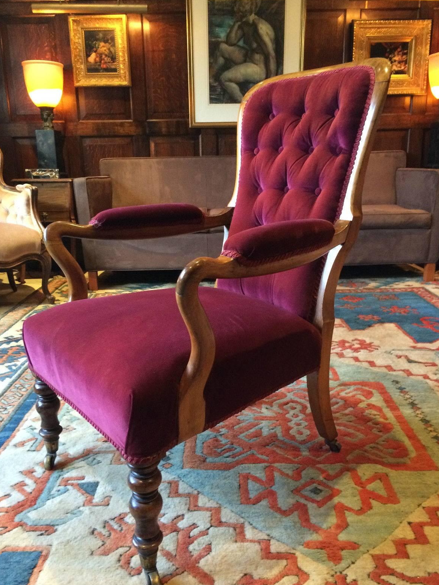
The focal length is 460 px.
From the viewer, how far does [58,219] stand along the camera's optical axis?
3.24 metres

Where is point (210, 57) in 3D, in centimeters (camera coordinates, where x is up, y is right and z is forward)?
(181, -7, 353)

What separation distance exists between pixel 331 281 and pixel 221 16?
3118mm

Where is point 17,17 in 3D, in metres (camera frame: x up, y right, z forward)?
(2.11, -1.54, 3.51)

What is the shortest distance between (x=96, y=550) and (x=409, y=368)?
4.33 feet

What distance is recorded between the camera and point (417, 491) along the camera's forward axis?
113cm

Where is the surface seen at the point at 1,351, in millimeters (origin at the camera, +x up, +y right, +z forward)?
(-264, -980, 2065)

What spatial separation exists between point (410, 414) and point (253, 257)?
957 mm

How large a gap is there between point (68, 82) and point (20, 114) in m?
0.47

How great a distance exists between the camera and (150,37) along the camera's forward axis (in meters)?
3.56

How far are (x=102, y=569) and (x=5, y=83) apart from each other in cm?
377

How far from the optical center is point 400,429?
4.57ft

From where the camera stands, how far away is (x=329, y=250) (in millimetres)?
1063

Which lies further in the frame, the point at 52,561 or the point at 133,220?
the point at 133,220

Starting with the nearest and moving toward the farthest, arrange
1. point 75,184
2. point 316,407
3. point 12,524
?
point 12,524, point 316,407, point 75,184

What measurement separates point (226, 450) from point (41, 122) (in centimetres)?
327

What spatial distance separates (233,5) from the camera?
3.44 meters

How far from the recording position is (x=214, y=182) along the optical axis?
3428mm

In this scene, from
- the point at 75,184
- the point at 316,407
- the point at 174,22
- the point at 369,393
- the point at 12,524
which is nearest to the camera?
the point at 12,524

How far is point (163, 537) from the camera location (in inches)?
39.4

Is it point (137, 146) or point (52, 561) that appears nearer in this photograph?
point (52, 561)

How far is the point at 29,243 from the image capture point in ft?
8.96

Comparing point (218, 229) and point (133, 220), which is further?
point (218, 229)
